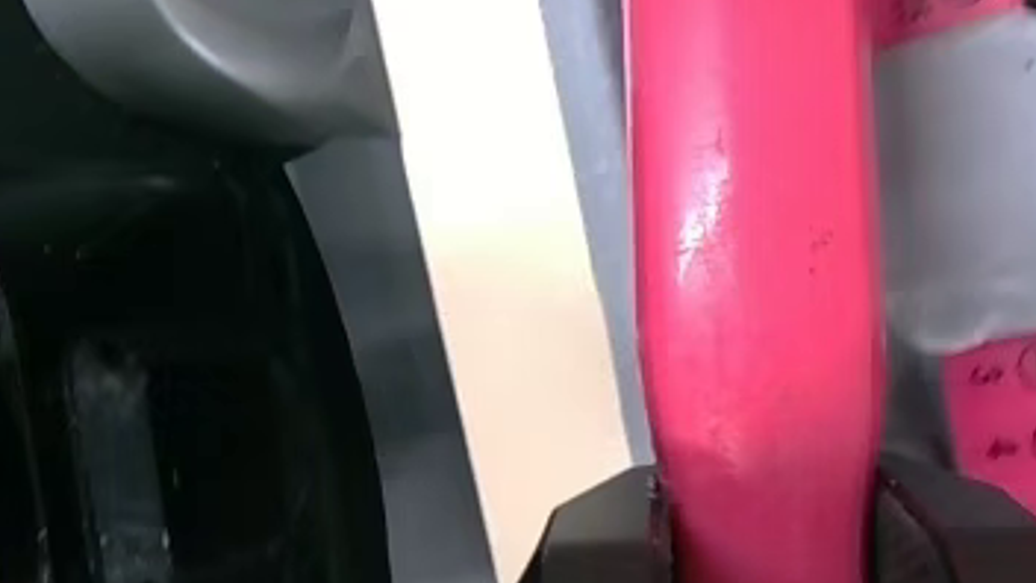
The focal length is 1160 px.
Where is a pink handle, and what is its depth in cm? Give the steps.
Location: (746, 30)
Opposite edges: (637, 238), (875, 227)
Span in the image = √((875 - 637)² + (238 - 227)²) = 238 px
True span ≈ 1.8 cm
Depth = focal length × true span / span in the image = 1160 × 1.8 / 238 = 8.8 cm
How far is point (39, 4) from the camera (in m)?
0.257
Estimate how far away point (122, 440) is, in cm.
22.9
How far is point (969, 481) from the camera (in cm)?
8.8
